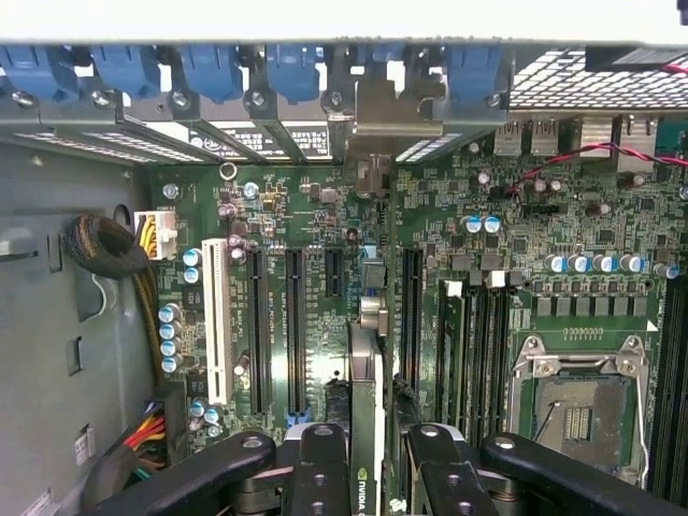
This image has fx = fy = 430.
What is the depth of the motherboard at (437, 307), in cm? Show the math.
Physical size ≈ 27.5 cm
Endpoints: (159, 286), (662, 324)
Size in the image = √((662 - 159)² + (324 - 286)²) = 504 px
Distance from the camera = focal length · physical size / size in the image = 430 · 27.5 / 504 = 23.5 cm
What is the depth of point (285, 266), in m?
0.223
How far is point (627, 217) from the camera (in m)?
0.223
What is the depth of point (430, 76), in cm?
10.9
